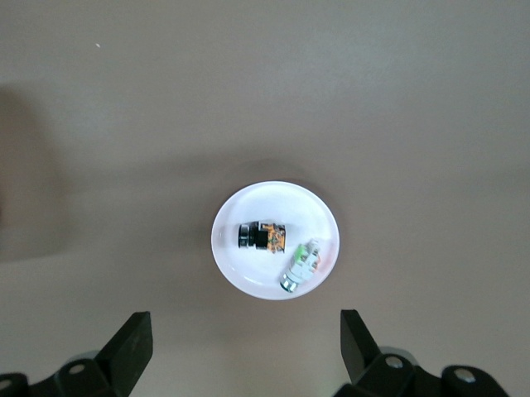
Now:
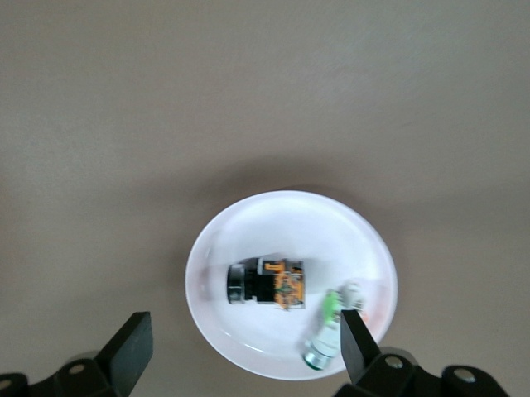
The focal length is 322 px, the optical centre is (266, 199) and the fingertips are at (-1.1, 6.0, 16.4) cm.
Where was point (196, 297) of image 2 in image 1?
[217, 244]
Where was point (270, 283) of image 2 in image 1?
[265, 236]
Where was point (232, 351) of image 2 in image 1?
[236, 280]
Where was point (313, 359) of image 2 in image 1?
[287, 285]
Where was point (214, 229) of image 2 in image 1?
[231, 202]
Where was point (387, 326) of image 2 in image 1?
[332, 267]
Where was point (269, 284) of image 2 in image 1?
[264, 237]
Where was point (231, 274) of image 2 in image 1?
[241, 230]
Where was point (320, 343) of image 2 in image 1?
[291, 274]
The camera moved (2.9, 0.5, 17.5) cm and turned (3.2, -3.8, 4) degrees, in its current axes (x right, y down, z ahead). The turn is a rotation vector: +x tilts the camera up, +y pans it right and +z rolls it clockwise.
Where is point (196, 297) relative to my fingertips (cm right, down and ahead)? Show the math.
In image 1: (217, 244)
Lens distortion: small
Without the rotation = (217, 244) rotated by (-3.2, 3.8, -4) degrees = (242, 265)
Disparity in x = 242 − 196 = 46 px
Pixels from centre = 242 − 266 = -24 px
Depth = (focal length × move right − pixels from centre × move ahead) ÷ disparity = (322 × 2.9 − (-24) × 17.5) ÷ 46 = (933.8 − (-420)) ÷ 46 = 1353.8 ÷ 46 = 29.4 cm
Right of the camera = (x − centre x) × depth ÷ focal length = (196 − 266) × 29.4 ÷ 322 = -6.4 cm
Down from the camera = (y − centre y) × depth ÷ focal length = (297 − 199) × 29.4 ÷ 322 = 8.9 cm
Offset = (right, down, depth) − fingertips = (-6.4, 8.9, 29.4) − (-1.1, 6.0, 16.4) = (-5.3, 2.9, 13.0) cm
Between the fingers? no
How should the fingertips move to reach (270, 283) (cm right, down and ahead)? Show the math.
In image 1: (265, 236)
Lens distortion: small
Without the rotation = (265, 236) rotated by (-3.2, 3.8, -4) degrees = (290, 254)
Disparity in y = 254 − 283 = -29 px
Pixels from centre = 254 − 199 = 55 px
Depth = (focal length × move down − pixels from centre × move ahead) ÷ disparity = (322 × 0.5 − 55 × 17.5) ÷ (-29) = (161 − 962.5) ÷ (-29) = -801.5 ÷ (-29) = 27.6 cm
Right of the camera = (x − centre x) × depth ÷ focal length = (270 − 266) × 27.6 ÷ 322 = 0.3 cm
Down from the camera = (y − centre y) × depth ÷ focal length = (283 − 199) × 27.6 ÷ 322 = 7.2 cm
Offset = (right, down, depth) − fingertips = (0.3, 7.2, 27.6) − (-1.1, 6.0, 16.4) = (1.4, 1.2, 11.2) cm
Between the fingers? no
